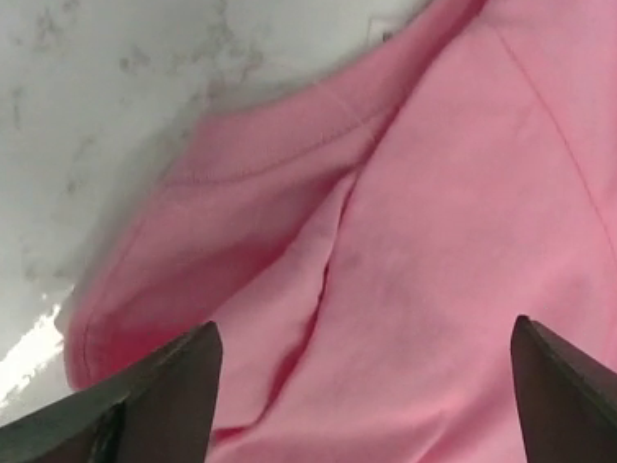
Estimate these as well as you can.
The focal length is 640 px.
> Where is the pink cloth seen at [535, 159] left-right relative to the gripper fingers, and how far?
5.9cm right
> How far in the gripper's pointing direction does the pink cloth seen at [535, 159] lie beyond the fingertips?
8.6cm
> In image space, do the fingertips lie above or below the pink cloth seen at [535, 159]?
below
